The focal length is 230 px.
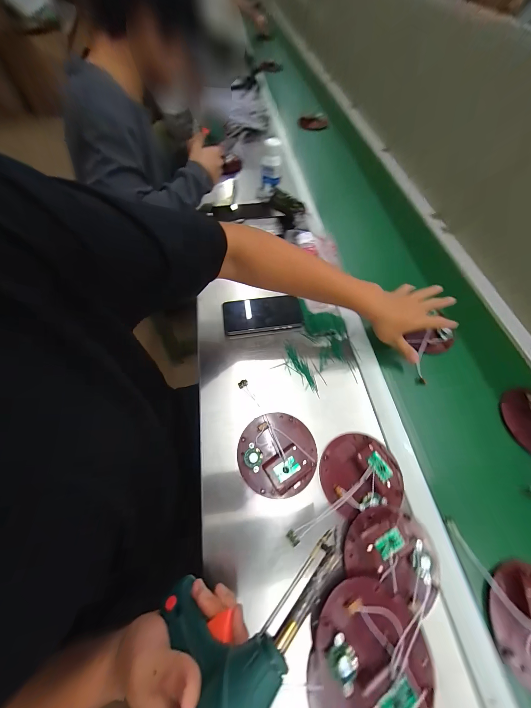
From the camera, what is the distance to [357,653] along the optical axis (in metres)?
0.249

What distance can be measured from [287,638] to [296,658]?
0.198 m

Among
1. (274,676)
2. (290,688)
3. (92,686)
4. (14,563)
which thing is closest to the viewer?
(274,676)

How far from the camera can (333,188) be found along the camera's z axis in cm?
124.0

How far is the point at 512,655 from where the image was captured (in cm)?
26.8

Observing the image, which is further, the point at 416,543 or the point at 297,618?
the point at 416,543

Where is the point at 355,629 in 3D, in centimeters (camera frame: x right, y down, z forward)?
(10.2, 31.4, 26.2)

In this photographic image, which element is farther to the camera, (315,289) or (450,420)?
(450,420)

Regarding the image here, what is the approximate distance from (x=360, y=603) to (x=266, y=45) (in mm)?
2089

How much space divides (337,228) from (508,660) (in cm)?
169.5

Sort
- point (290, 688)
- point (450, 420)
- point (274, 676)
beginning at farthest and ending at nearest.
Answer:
point (450, 420) > point (290, 688) > point (274, 676)

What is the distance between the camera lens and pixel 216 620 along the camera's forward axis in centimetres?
21.8

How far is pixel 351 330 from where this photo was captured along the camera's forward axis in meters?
0.478

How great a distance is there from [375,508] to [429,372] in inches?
13.11

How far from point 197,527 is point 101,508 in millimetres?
127

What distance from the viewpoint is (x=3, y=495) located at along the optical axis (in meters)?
0.265

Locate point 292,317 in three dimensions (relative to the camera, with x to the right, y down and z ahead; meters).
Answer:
(0.055, -0.075, 0.469)

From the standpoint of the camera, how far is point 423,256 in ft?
4.570

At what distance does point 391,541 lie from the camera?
29.0 centimetres

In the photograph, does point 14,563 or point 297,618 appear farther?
point 14,563

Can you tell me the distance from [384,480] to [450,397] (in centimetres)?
28.8

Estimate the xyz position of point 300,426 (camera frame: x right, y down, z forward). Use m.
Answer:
(0.057, 0.120, 0.380)

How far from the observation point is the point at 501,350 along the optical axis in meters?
0.439
